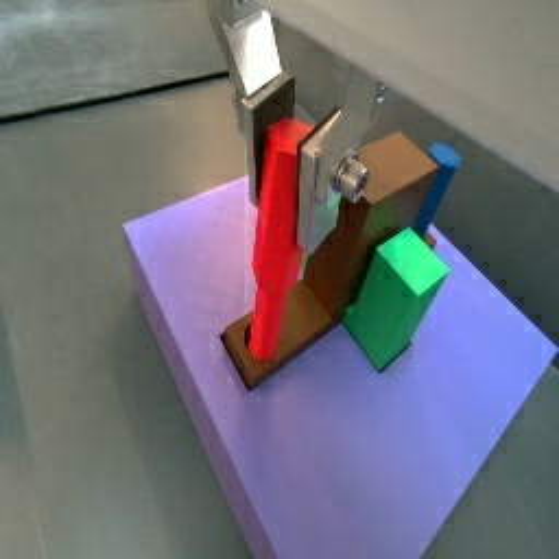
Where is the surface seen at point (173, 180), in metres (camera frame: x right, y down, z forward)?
(-0.107, -0.080, 0.364)

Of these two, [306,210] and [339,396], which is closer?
[306,210]

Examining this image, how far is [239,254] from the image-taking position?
0.247 metres

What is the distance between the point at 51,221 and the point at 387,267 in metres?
0.294

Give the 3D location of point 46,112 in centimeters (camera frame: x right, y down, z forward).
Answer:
(-26.3, -14.5, 39.1)

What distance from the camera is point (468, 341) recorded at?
236mm

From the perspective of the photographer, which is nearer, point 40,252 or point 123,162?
point 40,252

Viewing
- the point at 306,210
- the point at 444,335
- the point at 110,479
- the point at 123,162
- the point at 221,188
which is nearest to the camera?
the point at 306,210

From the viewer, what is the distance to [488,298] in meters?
0.261

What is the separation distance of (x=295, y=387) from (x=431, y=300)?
0.284 ft

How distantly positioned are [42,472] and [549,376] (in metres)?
0.399

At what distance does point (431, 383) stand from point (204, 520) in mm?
154

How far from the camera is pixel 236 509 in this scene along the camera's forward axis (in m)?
0.192

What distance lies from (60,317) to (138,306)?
5.7 centimetres

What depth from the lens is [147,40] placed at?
0.443 metres

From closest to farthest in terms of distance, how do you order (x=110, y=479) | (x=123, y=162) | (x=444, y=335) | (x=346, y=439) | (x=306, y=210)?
(x=306, y=210), (x=346, y=439), (x=110, y=479), (x=444, y=335), (x=123, y=162)

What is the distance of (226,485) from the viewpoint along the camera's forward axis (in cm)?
19.9

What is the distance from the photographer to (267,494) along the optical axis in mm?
166

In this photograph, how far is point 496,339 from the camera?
24.1 centimetres

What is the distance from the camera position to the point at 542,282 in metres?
0.307

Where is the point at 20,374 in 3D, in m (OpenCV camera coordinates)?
(-0.174, 0.049, 0.233)

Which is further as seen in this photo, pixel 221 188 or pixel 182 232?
pixel 221 188

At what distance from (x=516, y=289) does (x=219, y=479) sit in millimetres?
301
